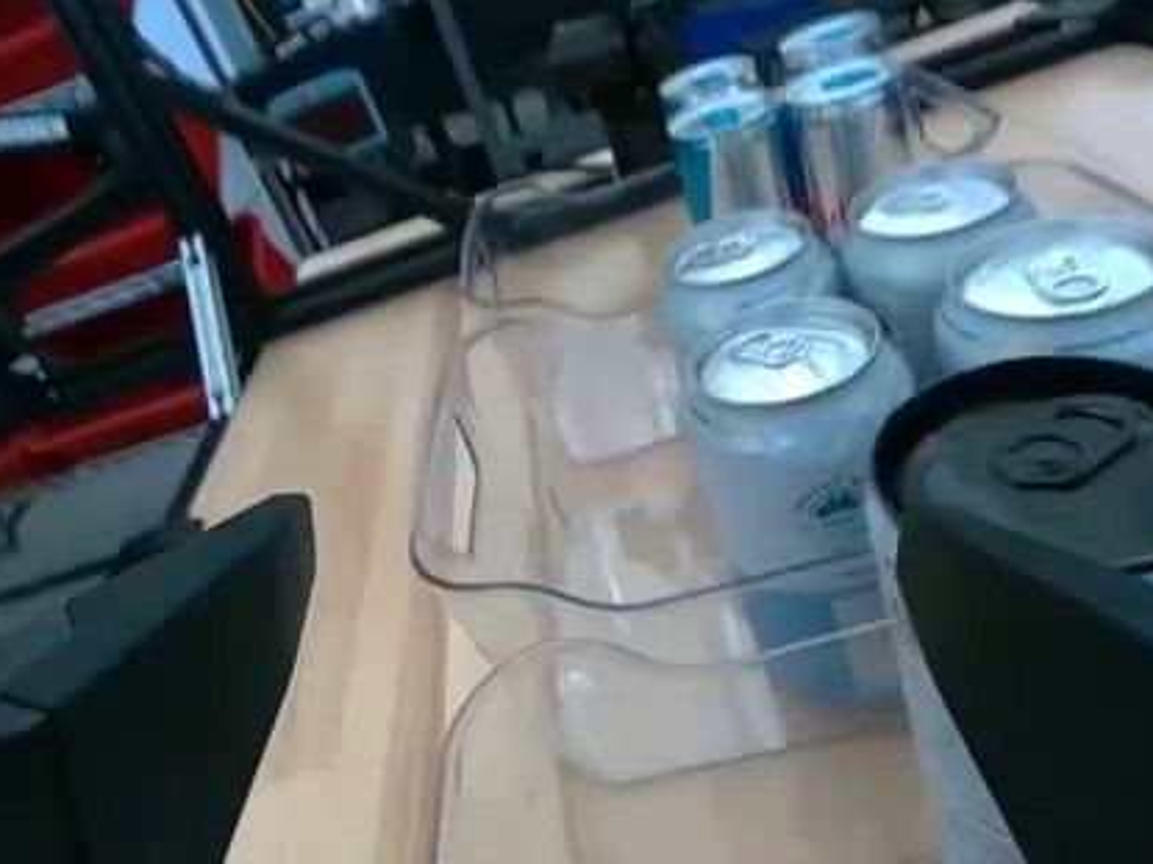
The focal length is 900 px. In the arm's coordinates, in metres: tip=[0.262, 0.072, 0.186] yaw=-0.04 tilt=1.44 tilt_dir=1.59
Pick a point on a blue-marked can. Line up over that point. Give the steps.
Blue-marked can: at (726, 140)
Spot straight below the gripper: below the picture
Offset right in the picture ≈ 0.060 m
Offset up in the picture ≈ 0.323 m
Picture right, in the arm's axes = (cos(yaw), sin(yaw)) = (cos(-0.04), sin(-0.04)) = (0.999, -0.040)
Picture up, in the arm's axes = (-sin(yaw), cos(yaw)) = (0.040, 0.999)
Move = offset right · picture right + offset up · picture up = 0.060 · (0.999, -0.040) + 0.323 · (0.040, 0.999) = (0.073, 0.320) m
New position = tip + move = (0.262, 0.072) + (0.073, 0.320) = (0.335, 0.392) m
Distance to move = √(0.073² + 0.320²) = 0.328 m
Already lined up (within 0.02 m)? 0.328 ≥ 0.02, so no
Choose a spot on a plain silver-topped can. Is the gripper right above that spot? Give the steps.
Plain silver-topped can: at (1065, 290)
Spot straight below the gripper: below the picture
Offset right in the picture ≈ 0.114 m
Offset up in the picture ≈ 0.136 m
Picture right, in the arm's axes = (cos(yaw), sin(yaw)) = (cos(-0.04), sin(-0.04)) = (0.999, -0.040)
Picture up, in the arm's axes = (-sin(yaw), cos(yaw)) = (0.040, 0.999)
Move = offset right · picture right + offset up · picture up = 0.114 · (0.999, -0.040) + 0.136 · (0.040, 0.999) = (0.119, 0.131) m
New position = tip + move = (0.262, 0.072) + (0.119, 0.131) = (0.381, 0.203) m
Distance to move = √(0.119² + 0.131²) = 0.177 m
Lined up (within 0.02 m)? 0.177 ≥ 0.02, so no
